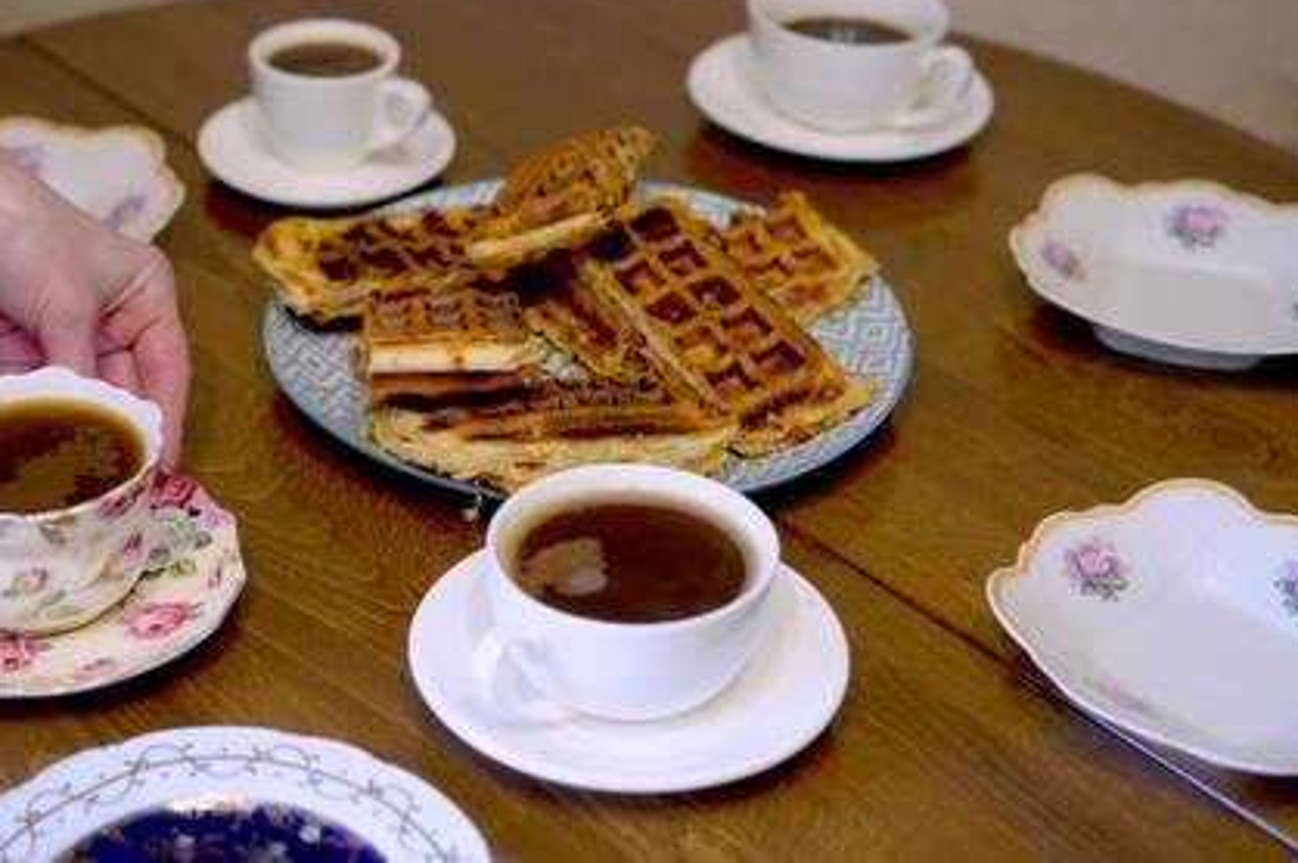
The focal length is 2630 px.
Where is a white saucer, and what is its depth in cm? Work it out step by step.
Pixel: (650, 746)
Edges: (417, 690), (839, 706)
Apparent size = √((839 - 417)² + (706 - 690)²) = 422 px
True size ≈ 14.0 cm
Depth = focal length × true size / apparent size = 2630 × 14.0 / 422 = 87.3 cm
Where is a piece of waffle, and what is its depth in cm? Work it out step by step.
Pixel: (554, 429)
Edges: (371, 436), (734, 426)
Apparent size = √((734 - 371)² + (436 - 426)²) = 363 px
True size ≈ 13.8 cm
Depth = focal length × true size / apparent size = 2630 × 13.8 / 363 = 100.0 cm
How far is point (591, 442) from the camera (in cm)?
99.7
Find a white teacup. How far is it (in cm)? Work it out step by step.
Pixel: (613, 650)
Edges: (473, 668), (777, 541)
Apparent size = √((777 - 473)² + (668 - 541)²) = 329 px
True size ≈ 10.7 cm
Depth = focal length × true size / apparent size = 2630 × 10.7 / 329 = 85.5 cm
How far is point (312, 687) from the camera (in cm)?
89.9
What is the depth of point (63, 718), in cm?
88.3
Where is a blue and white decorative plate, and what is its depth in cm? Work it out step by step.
Pixel: (839, 336)
Edges: (268, 355), (908, 361)
Apparent size = √((908 - 268)² + (361 - 355)²) = 640 px
True size ≈ 25.8 cm
Depth = focal length × true size / apparent size = 2630 × 25.8 / 640 = 106.0 cm
